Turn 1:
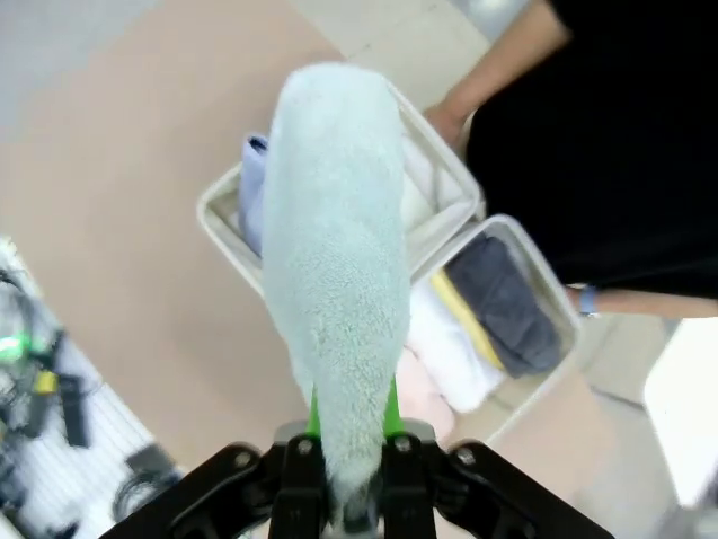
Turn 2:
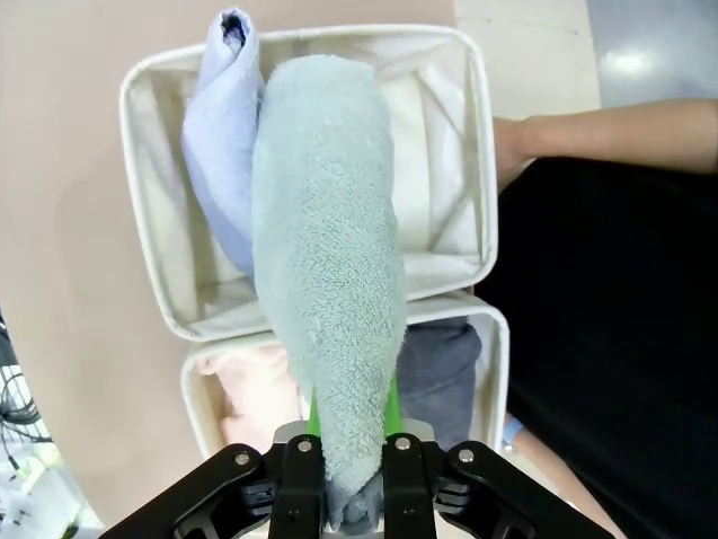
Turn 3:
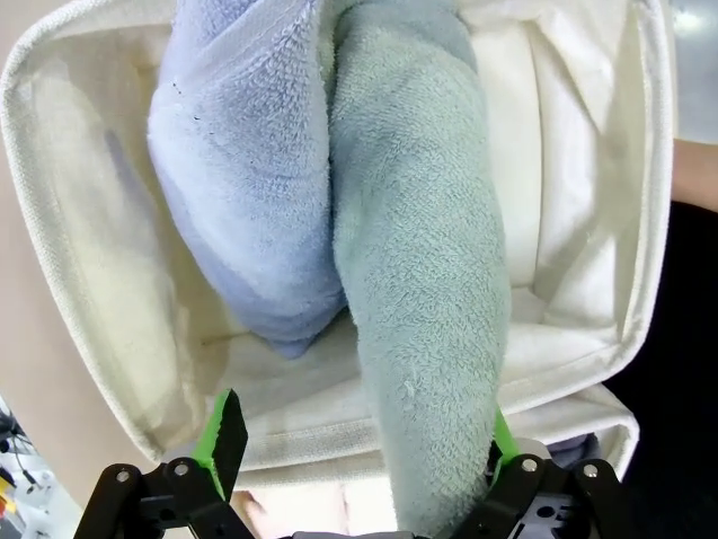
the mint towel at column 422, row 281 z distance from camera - 5 in
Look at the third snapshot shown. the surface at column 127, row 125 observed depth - 7 in
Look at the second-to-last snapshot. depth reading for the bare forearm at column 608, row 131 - 14 in
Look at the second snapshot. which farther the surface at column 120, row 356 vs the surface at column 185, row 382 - The surface at column 120, row 356
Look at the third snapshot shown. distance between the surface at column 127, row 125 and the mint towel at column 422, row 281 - 7 in
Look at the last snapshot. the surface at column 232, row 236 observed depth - 7 in
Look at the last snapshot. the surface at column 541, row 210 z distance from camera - 11 in
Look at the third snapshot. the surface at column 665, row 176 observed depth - 6 in
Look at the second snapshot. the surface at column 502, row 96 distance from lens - 51 in
